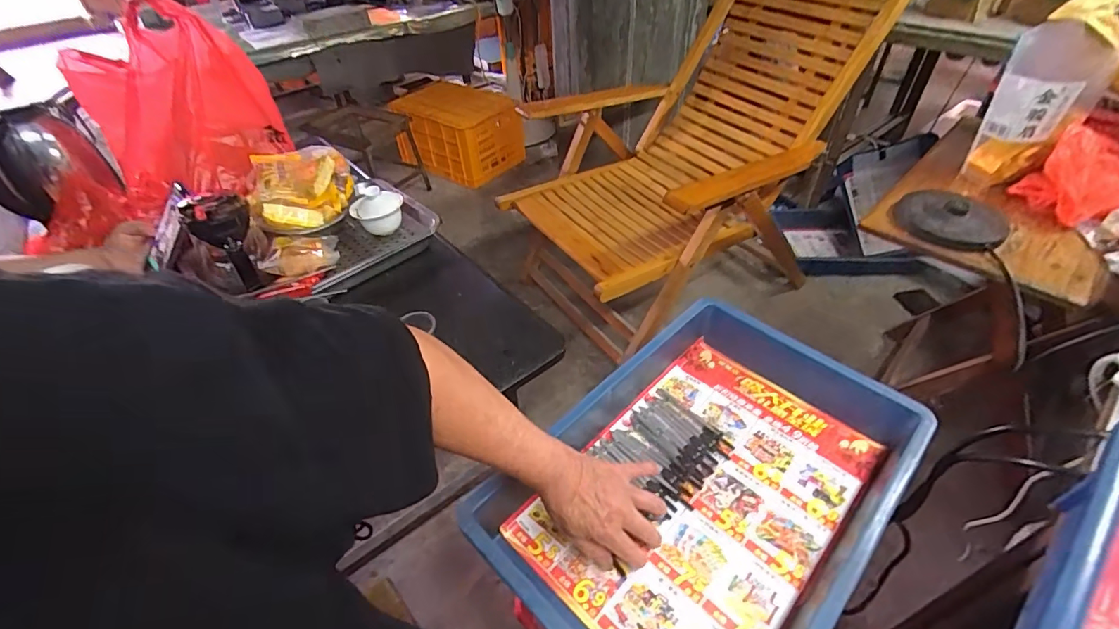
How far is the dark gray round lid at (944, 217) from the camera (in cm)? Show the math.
Edge pixels: (893, 206), (1009, 235)
Physical span ~ 18.6 cm
Span in pixels = sqrt((1009 - 893)**2 + (235 - 206)**2) = 120 px
Focal length ~ 490 px
Depth = focal length * physical span / span in pixels = 490 * 18.6 / 120 = 76.0 cm
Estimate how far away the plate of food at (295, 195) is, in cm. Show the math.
Edge pixels: (251, 191), (354, 191)
Physical span ~ 16.9 cm
Span in pixels = 354 - 251 = 103 px
Depth = focal length * physical span / span in pixels = 490 * 16.9 / 103 = 80.4 cm
